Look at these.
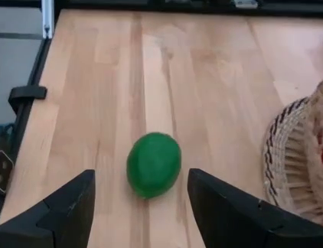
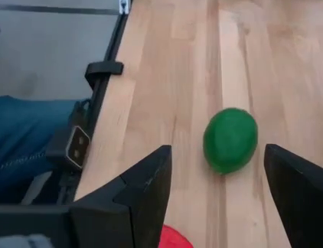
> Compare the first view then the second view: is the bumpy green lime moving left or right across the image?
right
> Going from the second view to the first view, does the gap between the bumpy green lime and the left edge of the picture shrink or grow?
shrink
